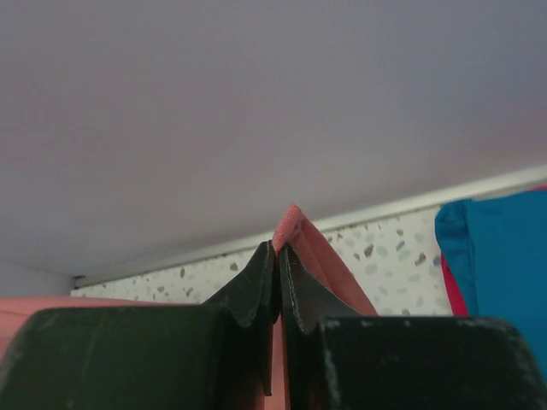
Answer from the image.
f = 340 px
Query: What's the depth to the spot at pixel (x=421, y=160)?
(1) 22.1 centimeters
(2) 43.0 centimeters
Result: 2
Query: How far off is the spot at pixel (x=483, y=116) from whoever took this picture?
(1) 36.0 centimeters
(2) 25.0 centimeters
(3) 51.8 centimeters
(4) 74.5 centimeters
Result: 1
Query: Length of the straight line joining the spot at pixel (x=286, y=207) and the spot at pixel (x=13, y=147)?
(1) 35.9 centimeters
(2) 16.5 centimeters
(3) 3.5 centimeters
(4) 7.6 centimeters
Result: 1
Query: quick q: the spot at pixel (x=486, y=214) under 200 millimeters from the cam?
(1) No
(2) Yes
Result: 1
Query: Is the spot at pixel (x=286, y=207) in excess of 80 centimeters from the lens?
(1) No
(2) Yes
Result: 1
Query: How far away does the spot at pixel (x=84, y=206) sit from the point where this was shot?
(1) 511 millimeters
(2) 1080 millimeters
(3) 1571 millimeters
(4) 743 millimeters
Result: 1
